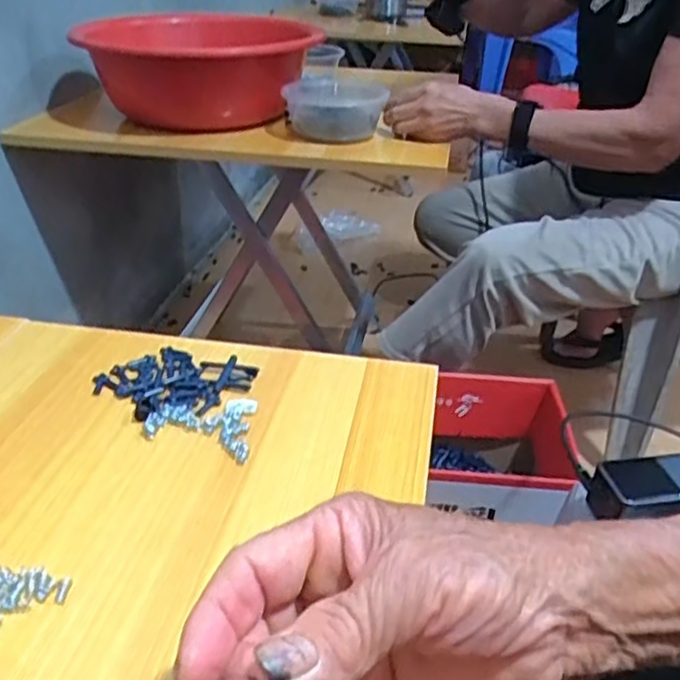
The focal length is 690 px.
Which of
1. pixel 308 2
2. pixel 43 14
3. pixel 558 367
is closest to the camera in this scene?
pixel 43 14

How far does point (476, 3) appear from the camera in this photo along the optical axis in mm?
1139

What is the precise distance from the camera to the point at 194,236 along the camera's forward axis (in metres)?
1.622

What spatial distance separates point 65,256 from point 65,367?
2.413 ft

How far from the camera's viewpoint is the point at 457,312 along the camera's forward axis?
2.939 feet

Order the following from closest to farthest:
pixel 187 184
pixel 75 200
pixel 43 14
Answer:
pixel 43 14
pixel 75 200
pixel 187 184

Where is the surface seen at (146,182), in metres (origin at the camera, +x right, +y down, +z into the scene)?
(-0.363, -0.295, 1.287)

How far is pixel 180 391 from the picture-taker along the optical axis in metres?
0.428

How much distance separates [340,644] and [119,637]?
0.427 ft

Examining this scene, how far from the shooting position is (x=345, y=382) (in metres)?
0.444

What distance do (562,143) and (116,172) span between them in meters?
0.726

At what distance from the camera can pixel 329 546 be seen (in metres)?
0.234

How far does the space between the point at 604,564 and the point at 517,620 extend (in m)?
0.042

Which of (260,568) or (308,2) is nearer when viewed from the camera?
(260,568)

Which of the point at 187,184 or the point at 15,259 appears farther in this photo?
the point at 187,184

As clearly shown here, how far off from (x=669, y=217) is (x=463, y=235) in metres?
0.359

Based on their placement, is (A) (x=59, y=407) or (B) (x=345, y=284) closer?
(A) (x=59, y=407)

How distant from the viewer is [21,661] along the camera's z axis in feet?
0.901

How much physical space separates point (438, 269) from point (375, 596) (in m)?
1.461

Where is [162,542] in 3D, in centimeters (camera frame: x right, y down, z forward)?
(-8.5, 9.7, 33.1)

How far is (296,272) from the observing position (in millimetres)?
1711

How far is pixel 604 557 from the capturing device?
236 millimetres

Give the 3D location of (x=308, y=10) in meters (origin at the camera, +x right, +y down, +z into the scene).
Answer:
(-0.097, -1.019, 2.126)
